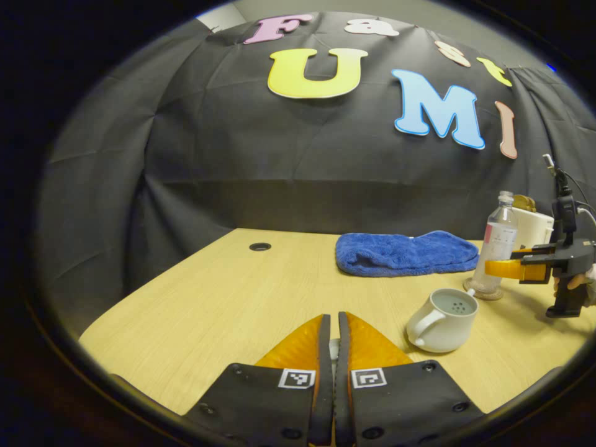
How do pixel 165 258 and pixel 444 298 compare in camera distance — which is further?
pixel 165 258

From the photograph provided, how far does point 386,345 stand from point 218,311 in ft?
0.82

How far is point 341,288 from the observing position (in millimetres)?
325

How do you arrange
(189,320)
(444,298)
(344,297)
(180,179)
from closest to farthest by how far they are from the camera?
(444,298), (189,320), (344,297), (180,179)

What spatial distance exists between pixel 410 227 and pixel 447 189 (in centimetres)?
20.9

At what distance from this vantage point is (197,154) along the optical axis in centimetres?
56.4

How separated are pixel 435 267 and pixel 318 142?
0.50 m

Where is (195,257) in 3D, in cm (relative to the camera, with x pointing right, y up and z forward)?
(-25.8, -9.1, 44.4)

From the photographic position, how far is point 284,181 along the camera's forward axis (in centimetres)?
59.5

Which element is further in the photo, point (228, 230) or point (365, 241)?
point (228, 230)

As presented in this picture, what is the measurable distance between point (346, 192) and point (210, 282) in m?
0.46

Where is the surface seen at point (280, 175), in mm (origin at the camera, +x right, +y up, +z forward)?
(-55, 166, 589)

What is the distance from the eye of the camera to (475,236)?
54.0cm

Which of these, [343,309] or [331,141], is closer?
[343,309]

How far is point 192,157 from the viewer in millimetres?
566

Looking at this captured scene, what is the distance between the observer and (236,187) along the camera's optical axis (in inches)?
23.96

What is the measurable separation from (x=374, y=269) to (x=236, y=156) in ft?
1.74

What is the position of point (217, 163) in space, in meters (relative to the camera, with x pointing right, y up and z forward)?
(-0.264, 0.215, 0.577)

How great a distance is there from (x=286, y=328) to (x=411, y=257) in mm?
310

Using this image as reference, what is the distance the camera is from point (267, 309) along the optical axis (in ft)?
0.88

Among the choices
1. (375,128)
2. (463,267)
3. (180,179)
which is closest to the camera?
(463,267)

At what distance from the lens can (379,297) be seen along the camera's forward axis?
29.0 cm

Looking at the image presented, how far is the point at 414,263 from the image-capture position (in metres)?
0.36
